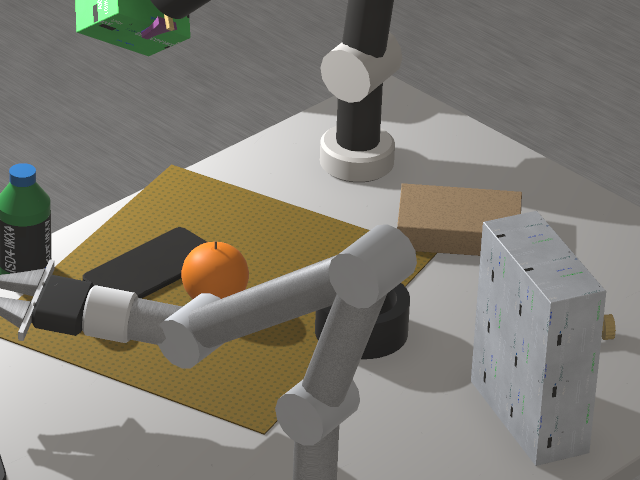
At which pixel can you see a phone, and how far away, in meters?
(147, 264), 3.485 meters

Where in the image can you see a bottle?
[24, 223]

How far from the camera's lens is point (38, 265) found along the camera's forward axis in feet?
11.307

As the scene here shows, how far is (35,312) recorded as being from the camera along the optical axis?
3226 millimetres

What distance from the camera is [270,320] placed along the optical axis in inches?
120.37

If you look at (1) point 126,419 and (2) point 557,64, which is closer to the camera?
(1) point 126,419

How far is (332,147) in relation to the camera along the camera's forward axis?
3.665 m

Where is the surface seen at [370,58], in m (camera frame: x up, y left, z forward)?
(0.216, -0.060, 3.582)

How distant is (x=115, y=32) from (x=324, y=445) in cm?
90.6

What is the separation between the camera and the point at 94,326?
10.584 feet

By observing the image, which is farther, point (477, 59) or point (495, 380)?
point (477, 59)

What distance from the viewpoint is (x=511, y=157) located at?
3725 mm

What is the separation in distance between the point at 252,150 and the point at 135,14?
22.2cm

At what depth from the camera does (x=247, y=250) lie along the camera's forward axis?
11.585 ft

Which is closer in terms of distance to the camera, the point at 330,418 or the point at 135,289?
the point at 330,418

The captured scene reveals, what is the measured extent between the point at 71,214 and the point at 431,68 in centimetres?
76.1

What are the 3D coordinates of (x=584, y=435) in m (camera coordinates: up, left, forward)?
(-0.209, -0.282, 3.215)

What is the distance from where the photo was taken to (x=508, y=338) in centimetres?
321.2

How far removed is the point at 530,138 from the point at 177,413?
72.41 inches
